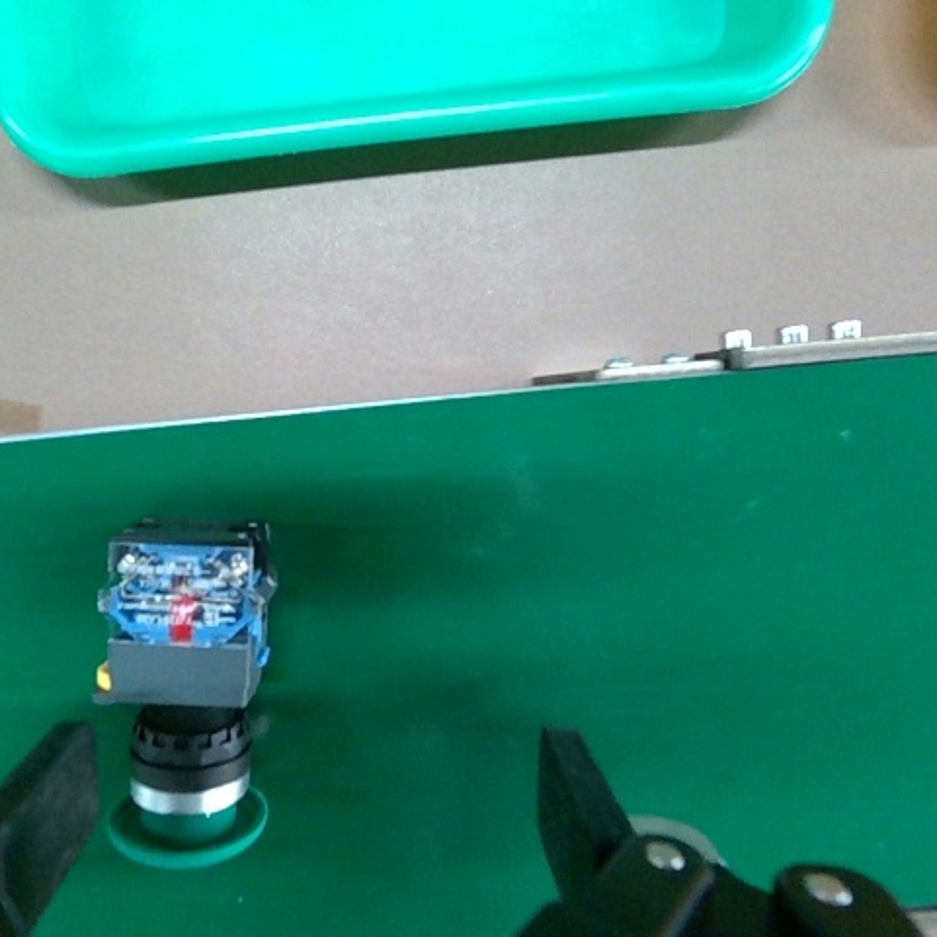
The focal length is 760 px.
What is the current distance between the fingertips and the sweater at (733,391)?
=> not in the image
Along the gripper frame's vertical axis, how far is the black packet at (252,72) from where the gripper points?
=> not found
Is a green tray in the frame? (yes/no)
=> yes
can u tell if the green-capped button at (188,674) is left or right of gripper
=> left
